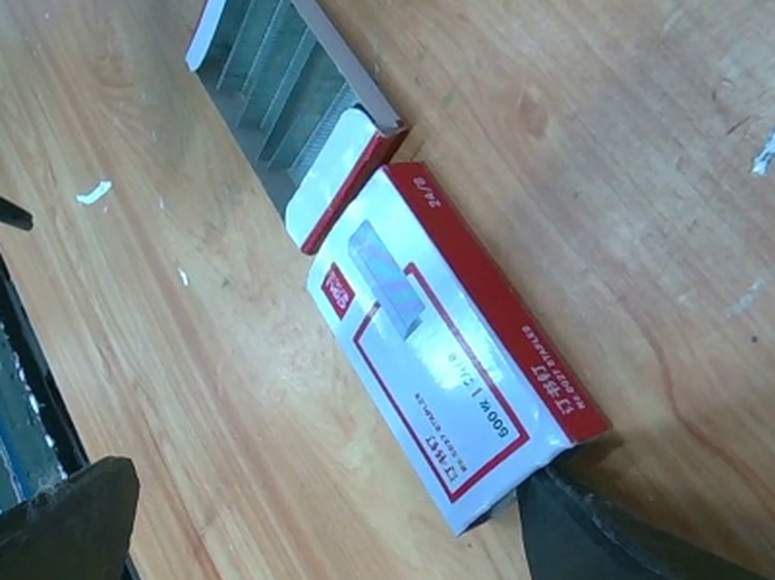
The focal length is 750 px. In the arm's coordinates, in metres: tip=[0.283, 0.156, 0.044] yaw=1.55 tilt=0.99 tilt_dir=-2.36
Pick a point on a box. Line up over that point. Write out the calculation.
Box: at (482, 403)
Where the gripper would land: (399, 455)
Error right in the image ≈ 0.023 m
Error up in the image ≈ 0.016 m
Image right, in the arm's axes = (cos(yaw), sin(yaw)) = (cos(1.55), sin(1.55)) = (0.021, 1.000)
Image up, in the arm's axes = (-sin(yaw), cos(yaw)) = (-1.000, 0.021)
Move = error right × image right + error up × image up = 0.023 × (0.021, 1.000) + 0.016 × (-1.000, 0.021) = (-0.016, 0.023) m
New position = tip + move = (0.283, 0.156) + (-0.016, 0.023) = (0.267, 0.179) m
Length of the move = √((-0.016)² + 0.023²) = 0.028 m
Already lined up (within 0.02 m)? 0.028 ≥ 0.02, so no
